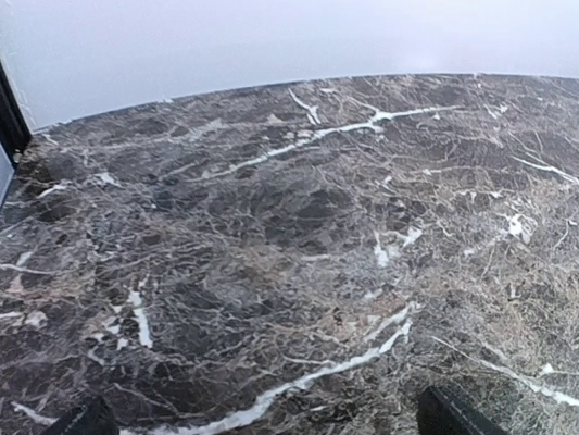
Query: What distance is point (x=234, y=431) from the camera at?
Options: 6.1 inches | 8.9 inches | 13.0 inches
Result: 6.1 inches
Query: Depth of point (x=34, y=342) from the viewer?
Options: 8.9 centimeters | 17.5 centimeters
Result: 17.5 centimeters
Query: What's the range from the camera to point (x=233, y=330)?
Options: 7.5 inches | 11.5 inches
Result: 7.5 inches
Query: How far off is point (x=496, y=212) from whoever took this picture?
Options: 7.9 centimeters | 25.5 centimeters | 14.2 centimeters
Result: 25.5 centimeters
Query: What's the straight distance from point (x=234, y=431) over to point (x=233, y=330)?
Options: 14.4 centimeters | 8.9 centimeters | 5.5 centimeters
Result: 5.5 centimeters
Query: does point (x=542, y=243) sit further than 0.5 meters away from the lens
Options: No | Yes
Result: No
